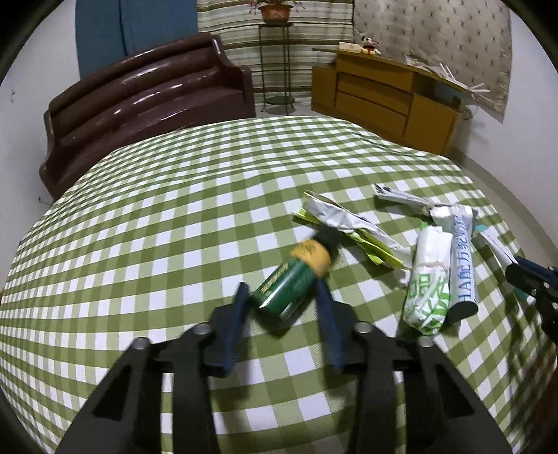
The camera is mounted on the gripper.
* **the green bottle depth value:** 10.3cm
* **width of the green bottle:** 1.9cm
